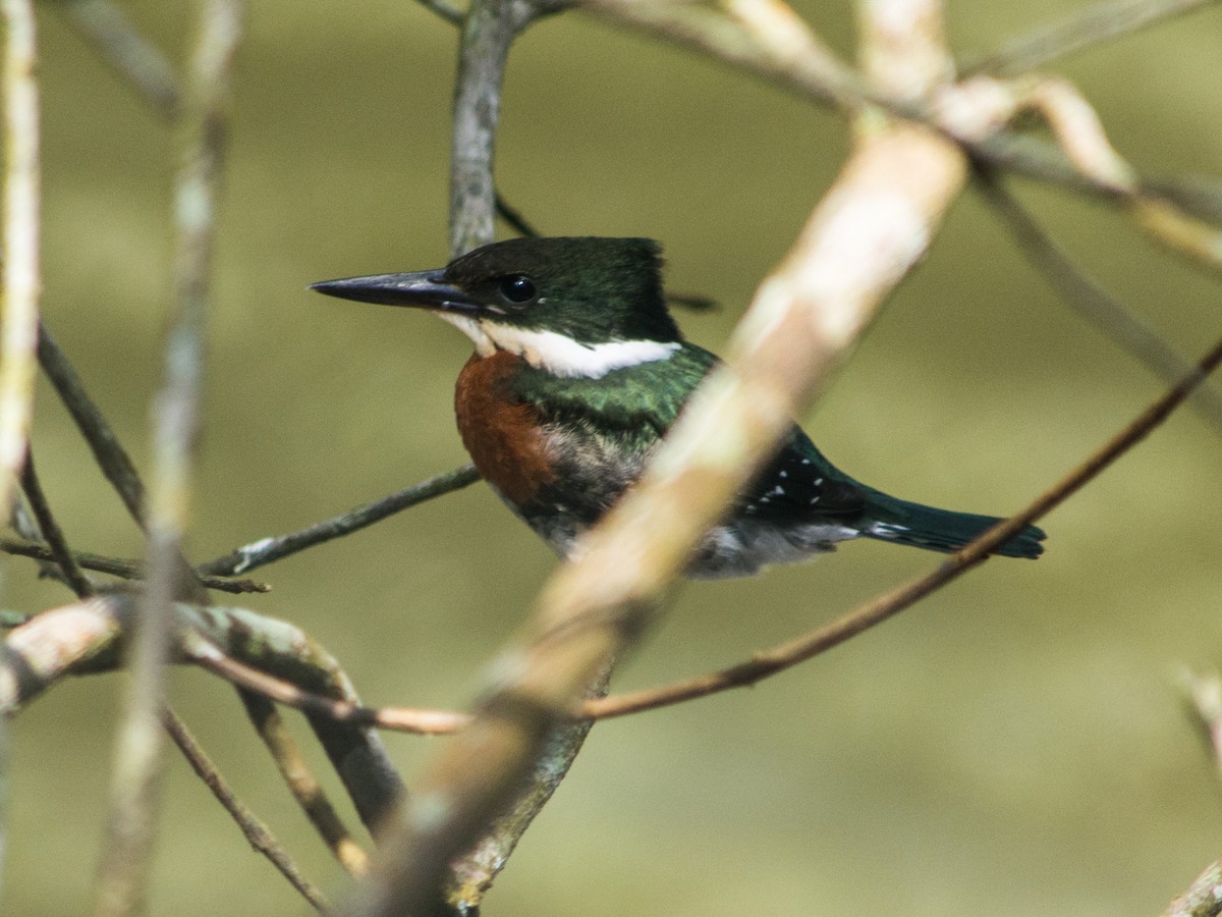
> At what distance from the camera does the green kingfisher at 619,403 appear, in mm? Leave out the unit.
490
> By how much does the camera's distance to point 546,287 exceed its distance to point 896,7, in mm? Leave out the unit.
186
> Which of these two is further from the camera: point 554,277, point 712,37?
point 554,277
> Estimate the true distance between the green kingfisher at 619,403 and point 712,37. I need it in mm. Leave out the unit.
211
